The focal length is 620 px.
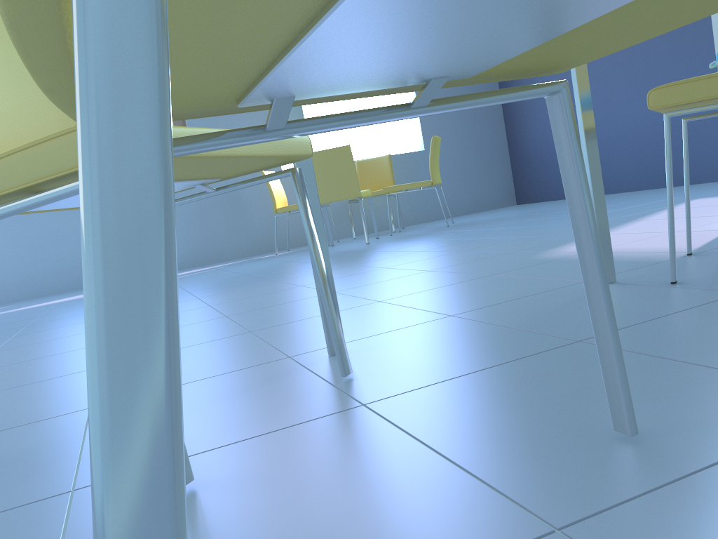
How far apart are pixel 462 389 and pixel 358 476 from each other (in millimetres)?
251

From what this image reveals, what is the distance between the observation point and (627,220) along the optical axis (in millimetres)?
2723

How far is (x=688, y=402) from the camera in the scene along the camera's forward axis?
24.9 inches

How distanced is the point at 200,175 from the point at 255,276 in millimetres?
2425

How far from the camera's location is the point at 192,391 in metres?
1.04

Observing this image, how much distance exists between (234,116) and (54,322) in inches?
128

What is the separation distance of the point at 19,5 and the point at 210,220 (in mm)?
5425

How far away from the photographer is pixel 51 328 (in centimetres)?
244

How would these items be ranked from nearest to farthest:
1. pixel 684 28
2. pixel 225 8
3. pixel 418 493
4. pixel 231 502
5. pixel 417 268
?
pixel 225 8 < pixel 418 493 < pixel 231 502 < pixel 417 268 < pixel 684 28

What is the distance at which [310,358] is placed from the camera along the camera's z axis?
113cm

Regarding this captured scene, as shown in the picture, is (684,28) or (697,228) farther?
(684,28)

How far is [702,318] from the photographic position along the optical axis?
93 centimetres

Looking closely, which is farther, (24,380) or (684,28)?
(684,28)

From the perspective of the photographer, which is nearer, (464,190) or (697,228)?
(697,228)

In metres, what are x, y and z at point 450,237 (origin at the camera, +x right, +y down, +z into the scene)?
(0.52, -0.18, 3.56)

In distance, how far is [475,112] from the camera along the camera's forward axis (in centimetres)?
639

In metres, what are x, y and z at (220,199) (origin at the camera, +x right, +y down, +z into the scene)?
(-1.23, -0.62, 5.50)

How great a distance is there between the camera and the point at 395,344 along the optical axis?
1.12 meters

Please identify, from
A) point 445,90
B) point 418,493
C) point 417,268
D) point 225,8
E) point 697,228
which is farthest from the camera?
point 445,90

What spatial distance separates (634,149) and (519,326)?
4478mm

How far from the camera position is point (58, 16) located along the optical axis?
0.72 feet

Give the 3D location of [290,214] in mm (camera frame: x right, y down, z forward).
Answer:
(-592, -477, 5388)

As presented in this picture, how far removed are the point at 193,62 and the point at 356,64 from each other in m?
0.09
